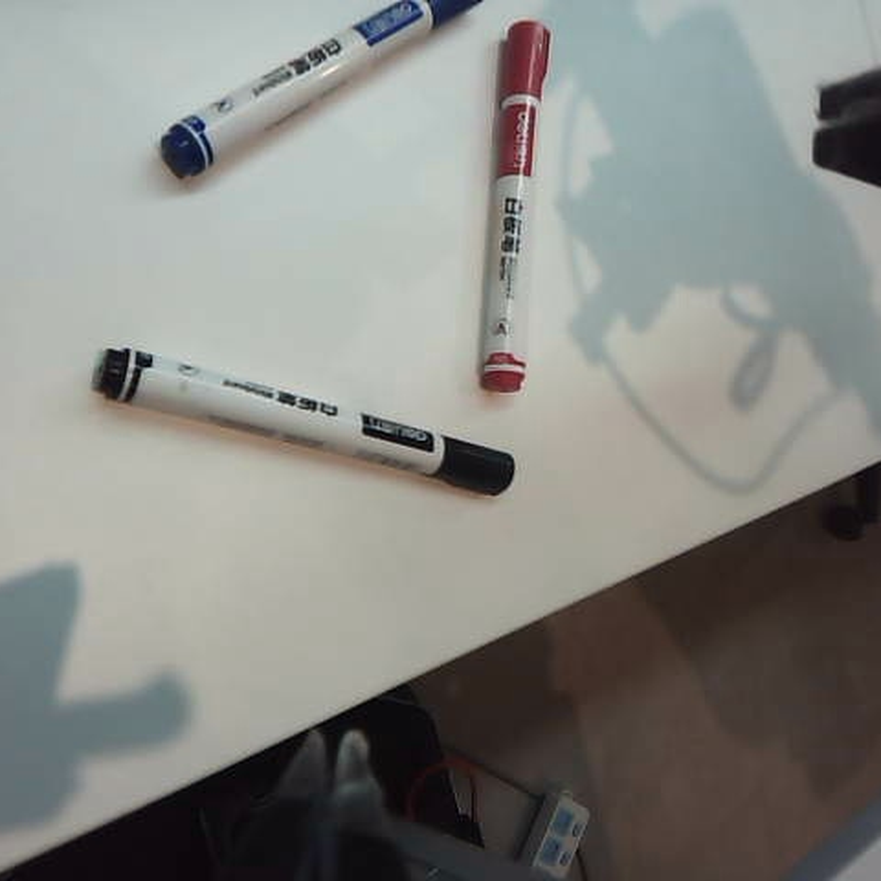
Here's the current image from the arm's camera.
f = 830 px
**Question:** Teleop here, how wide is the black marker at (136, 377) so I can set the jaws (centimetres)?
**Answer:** Roughly 1.5 cm.

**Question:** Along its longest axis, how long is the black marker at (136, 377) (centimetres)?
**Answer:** Roughly 14.6 cm.

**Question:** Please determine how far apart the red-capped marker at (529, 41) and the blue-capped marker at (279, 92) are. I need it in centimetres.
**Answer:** Roughly 10.9 cm.

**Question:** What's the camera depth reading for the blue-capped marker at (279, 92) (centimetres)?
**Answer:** Roughly 27.1 cm.

